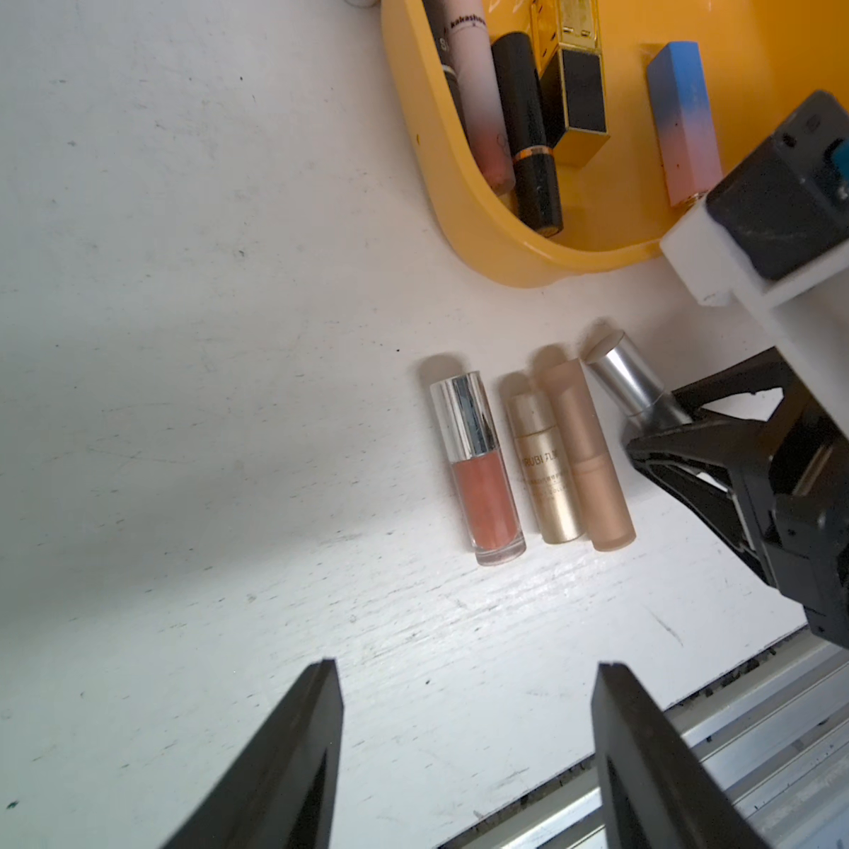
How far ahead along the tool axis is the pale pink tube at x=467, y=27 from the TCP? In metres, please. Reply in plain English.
About 0.19 m, forward only.
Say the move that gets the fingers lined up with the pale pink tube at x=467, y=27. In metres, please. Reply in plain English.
It needs 0.01 m to the left and 0.13 m up.
